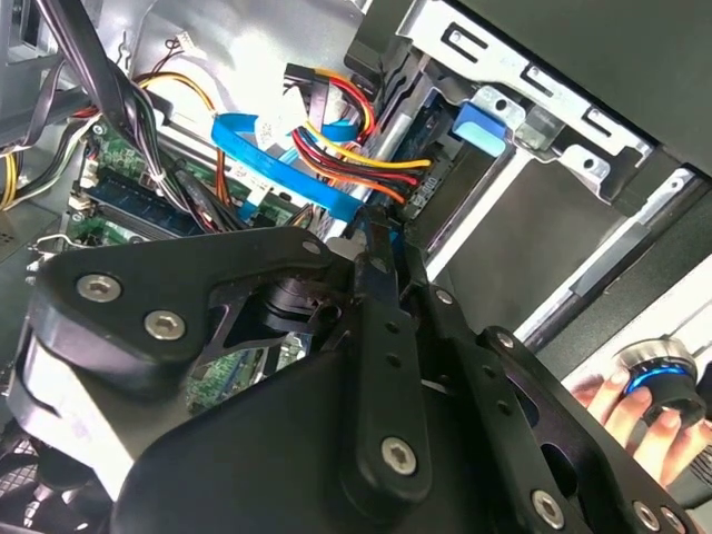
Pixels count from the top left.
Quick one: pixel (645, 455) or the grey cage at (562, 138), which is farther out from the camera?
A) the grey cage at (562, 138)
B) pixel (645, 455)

B

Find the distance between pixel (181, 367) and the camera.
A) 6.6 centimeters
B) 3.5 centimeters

A

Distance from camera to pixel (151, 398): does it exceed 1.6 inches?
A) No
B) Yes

B

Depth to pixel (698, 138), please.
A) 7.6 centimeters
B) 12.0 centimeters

B

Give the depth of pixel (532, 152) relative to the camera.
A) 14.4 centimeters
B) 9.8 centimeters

A

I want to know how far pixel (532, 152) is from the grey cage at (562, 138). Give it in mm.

10 millimeters.

